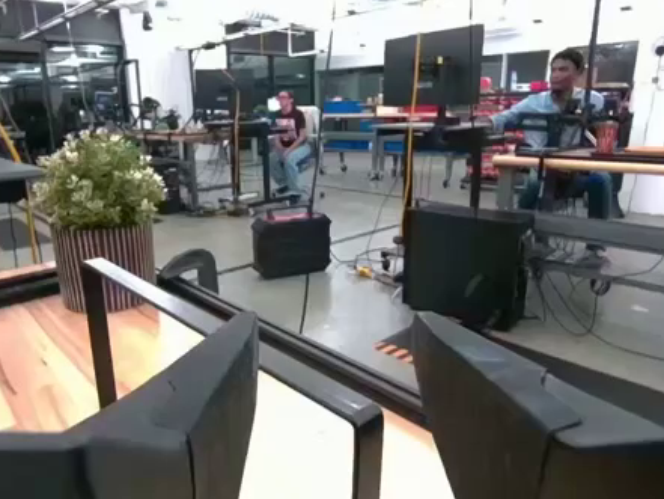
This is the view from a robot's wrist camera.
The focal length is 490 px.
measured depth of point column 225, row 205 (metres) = 4.83
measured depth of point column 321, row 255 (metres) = 3.37
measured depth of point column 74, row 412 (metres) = 0.42
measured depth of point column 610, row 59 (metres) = 4.25
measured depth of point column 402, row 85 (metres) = 2.83
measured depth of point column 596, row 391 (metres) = 2.02
